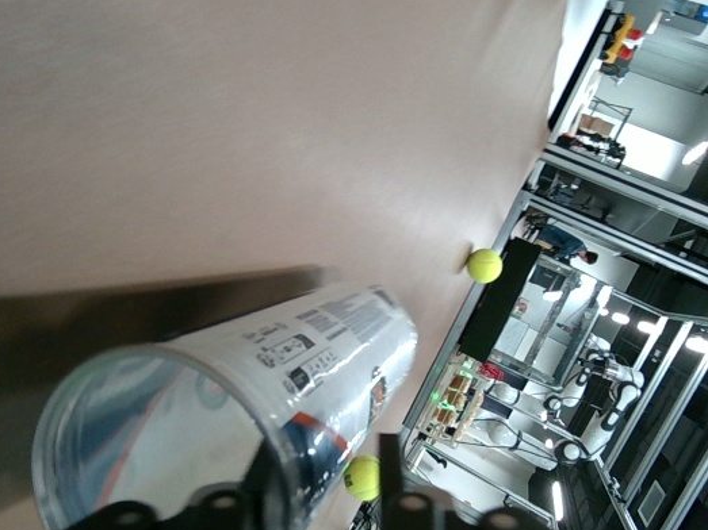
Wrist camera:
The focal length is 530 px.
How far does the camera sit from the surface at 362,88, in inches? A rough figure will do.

10 in

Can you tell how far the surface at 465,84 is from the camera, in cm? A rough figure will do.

42 cm

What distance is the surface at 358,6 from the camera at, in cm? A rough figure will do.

22 cm

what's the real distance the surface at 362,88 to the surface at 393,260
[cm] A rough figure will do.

23 cm

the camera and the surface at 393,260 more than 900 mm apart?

no

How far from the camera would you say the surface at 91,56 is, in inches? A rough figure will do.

5 in

